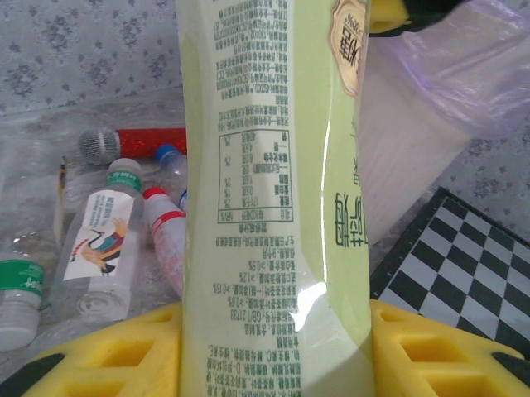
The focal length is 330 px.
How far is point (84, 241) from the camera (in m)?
0.277
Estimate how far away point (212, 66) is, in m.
0.078
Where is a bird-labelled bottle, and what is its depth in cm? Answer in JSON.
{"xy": [94, 281], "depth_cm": 25.0}
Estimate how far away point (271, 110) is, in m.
0.072
